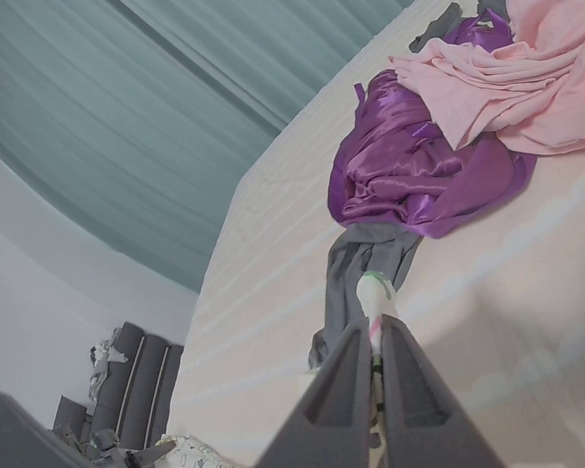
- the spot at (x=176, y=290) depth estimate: 87 in.
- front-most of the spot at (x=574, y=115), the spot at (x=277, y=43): The spot at (x=574, y=115).
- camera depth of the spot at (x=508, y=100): 5 in.
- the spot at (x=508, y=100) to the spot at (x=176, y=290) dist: 95 in.
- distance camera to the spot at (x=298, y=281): 14 in.
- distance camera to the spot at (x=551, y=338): 4 in.
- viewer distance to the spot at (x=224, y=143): 58 in.
